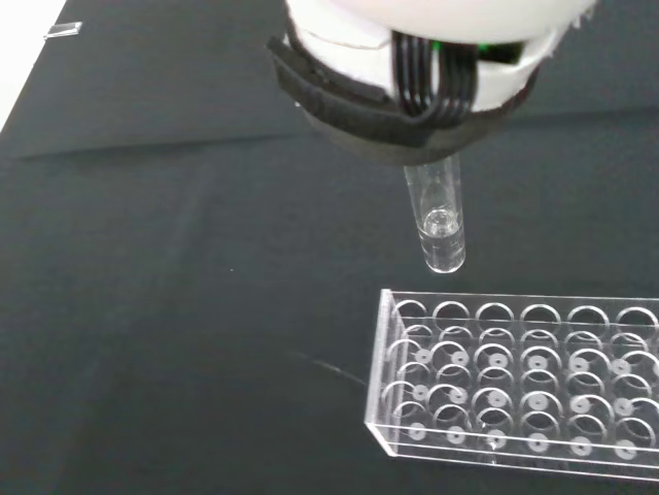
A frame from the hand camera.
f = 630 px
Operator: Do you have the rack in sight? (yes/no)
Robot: yes
